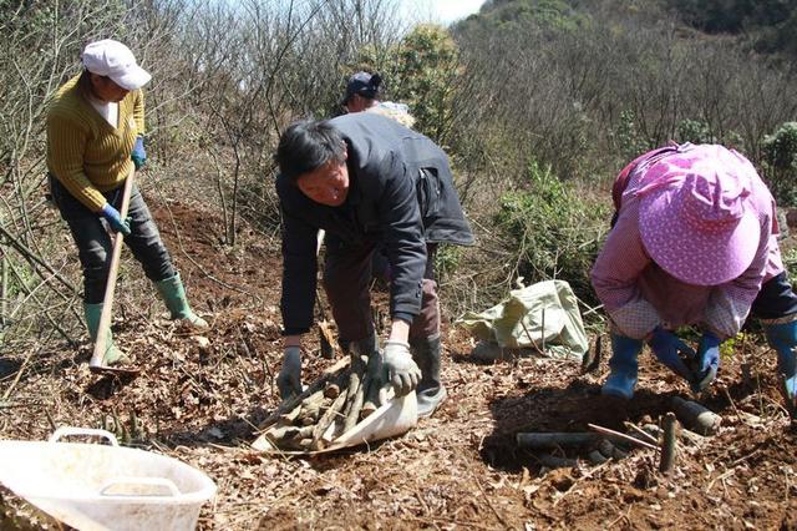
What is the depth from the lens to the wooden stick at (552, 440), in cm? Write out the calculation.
Edges: (515, 441), (597, 439)
Actual size parallel to the image plane ≈ 34.6 cm
Size in pixels = √((597 − 515)² + (441 − 439)²) = 82 px
Focal length ≈ 830 px
Distance from the camera = focal length × actual size ÷ size in pixels = 830 × 34.6 ÷ 82 = 350.2 cm
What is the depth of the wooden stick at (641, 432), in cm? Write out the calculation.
Edges: (624, 426), (657, 439)
Actual size parallel to the image plane ≈ 14.0 cm
Size in pixels = √((657 − 624)² + (439 − 426)²) = 35 px
Distance from the camera = focal length × actual size ÷ size in pixels = 830 × 14.0 ÷ 35 = 332.0 cm
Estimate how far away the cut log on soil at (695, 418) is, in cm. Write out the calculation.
Edges: (670, 403), (718, 428)
Actual size parallel to the image plane ≈ 23.3 cm
Size in pixels = √((718 − 670)² + (428 − 403)²) = 54 px
Distance from the camera = focal length × actual size ÷ size in pixels = 830 × 23.3 ÷ 54 = 358.1 cm
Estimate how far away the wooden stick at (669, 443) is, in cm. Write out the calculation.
Edges: (670, 412), (666, 474)
Actual size parallel to the image plane ≈ 22.6 cm
Size in pixels = √((670 − 666)² + (474 − 412)²) = 62 px
Distance from the camera = focal length × actual size ÷ size in pixels = 830 × 22.6 ÷ 62 = 302.5 cm
